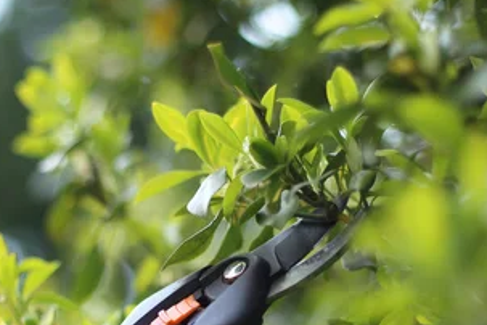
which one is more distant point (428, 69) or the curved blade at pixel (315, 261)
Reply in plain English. Depth comparison of point (428, 69) and the curved blade at pixel (315, 261): the farther is point (428, 69).
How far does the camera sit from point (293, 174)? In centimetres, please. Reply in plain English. Point (293, 174) appears at a camera distance of 51.0 cm.
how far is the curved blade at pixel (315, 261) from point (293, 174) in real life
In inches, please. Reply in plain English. The straight-line distance between point (293, 174) and the curved blade at pixel (315, 261) is 1.4 in.
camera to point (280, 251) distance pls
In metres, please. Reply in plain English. The camera is separated from point (280, 251) by 0.512 m.
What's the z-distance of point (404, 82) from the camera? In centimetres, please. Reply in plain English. Point (404, 82) is at a depth of 60.6 cm.
